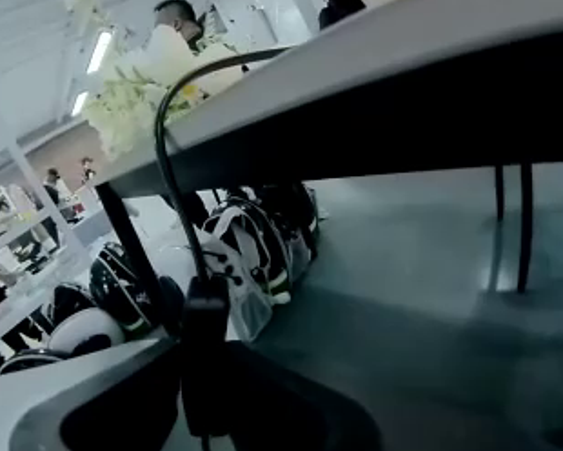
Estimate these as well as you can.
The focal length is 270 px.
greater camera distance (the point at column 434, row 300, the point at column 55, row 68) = The point at column 55, row 68.
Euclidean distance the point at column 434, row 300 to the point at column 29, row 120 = 573 cm.
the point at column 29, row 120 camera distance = 325 cm.
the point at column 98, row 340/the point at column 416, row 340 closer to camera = The point at column 416, row 340.
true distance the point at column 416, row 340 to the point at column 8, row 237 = 175 cm.
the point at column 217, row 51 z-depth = 18 cm.
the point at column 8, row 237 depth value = 93 cm.
